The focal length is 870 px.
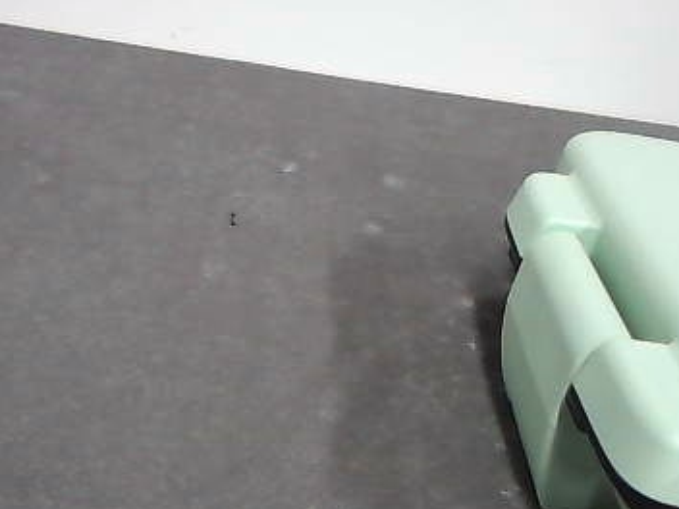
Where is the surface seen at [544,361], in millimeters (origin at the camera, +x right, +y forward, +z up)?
(69, 294, -36)

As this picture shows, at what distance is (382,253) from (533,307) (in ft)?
0.481

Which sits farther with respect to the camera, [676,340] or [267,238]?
[267,238]

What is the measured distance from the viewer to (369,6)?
69.1 centimetres

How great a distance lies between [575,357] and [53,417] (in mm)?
178

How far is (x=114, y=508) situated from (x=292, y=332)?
0.125 meters

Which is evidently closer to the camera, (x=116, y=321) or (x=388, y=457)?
(x=388, y=457)

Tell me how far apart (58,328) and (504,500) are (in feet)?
0.611

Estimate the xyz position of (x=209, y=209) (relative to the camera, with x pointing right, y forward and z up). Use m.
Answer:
(-0.069, 0.465, 0.024)

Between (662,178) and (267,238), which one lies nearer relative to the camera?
(662,178)

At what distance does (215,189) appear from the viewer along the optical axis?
488mm

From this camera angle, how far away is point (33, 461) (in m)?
0.283

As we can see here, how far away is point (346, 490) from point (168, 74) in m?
0.429

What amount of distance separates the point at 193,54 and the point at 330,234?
297mm

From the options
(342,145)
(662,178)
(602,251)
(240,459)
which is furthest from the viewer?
(342,145)

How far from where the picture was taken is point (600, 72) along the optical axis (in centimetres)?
72.0

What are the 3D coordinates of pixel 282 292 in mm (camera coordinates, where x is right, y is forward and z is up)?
(-26, 403, -17)

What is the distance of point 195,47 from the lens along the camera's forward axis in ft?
2.294

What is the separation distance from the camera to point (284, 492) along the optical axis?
0.949 ft

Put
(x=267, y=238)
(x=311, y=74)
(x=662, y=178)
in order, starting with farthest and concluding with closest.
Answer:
(x=311, y=74) > (x=267, y=238) > (x=662, y=178)

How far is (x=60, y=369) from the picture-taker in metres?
0.327

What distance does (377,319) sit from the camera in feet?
1.298

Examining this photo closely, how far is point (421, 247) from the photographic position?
1.528ft
